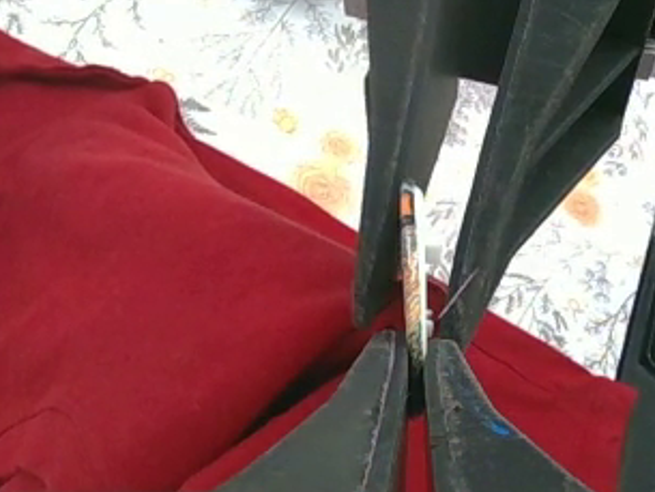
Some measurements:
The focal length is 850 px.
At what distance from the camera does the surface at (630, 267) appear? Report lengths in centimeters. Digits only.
62.3
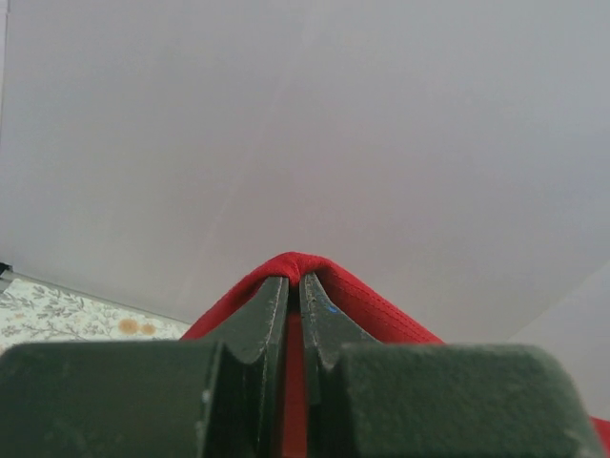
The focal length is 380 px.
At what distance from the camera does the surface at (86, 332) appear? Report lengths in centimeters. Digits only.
73.0
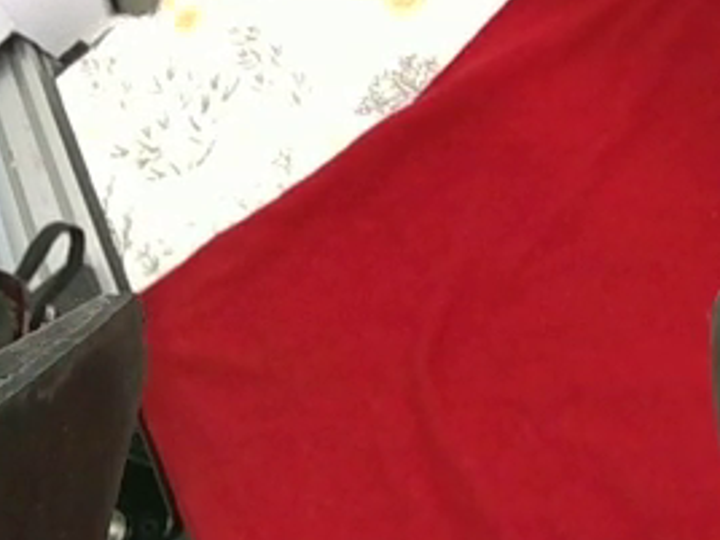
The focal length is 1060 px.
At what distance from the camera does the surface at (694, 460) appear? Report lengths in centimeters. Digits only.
43.3
